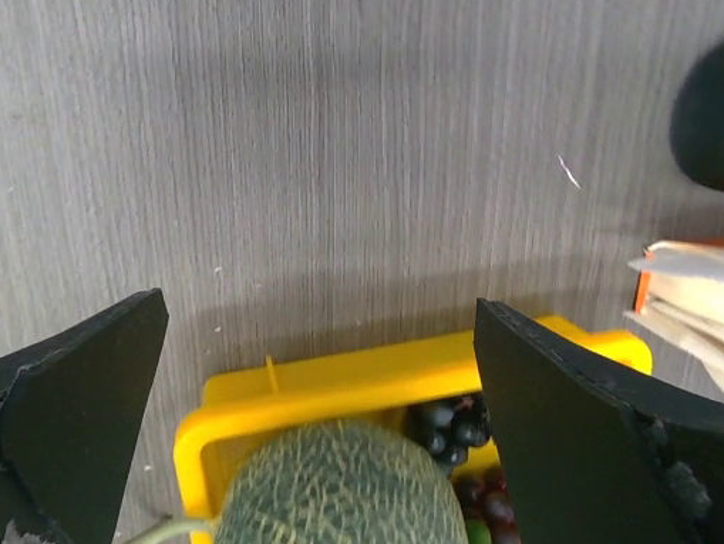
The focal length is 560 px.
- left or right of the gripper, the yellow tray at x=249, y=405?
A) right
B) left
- B
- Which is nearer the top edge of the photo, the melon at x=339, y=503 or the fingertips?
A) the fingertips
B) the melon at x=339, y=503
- A
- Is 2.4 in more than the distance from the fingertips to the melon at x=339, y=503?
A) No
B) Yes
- A
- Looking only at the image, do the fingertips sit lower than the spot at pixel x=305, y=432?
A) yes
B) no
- B
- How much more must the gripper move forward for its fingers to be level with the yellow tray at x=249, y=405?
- 22 mm
